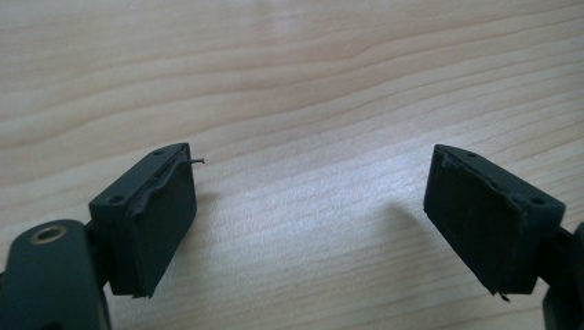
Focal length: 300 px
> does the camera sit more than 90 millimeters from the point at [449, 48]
Yep
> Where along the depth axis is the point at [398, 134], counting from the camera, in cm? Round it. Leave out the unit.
12
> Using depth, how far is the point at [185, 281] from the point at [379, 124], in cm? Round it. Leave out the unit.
9
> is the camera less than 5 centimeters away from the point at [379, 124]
Nope
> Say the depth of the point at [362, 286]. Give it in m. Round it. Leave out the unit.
0.10
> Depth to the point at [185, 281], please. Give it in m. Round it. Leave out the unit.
0.10
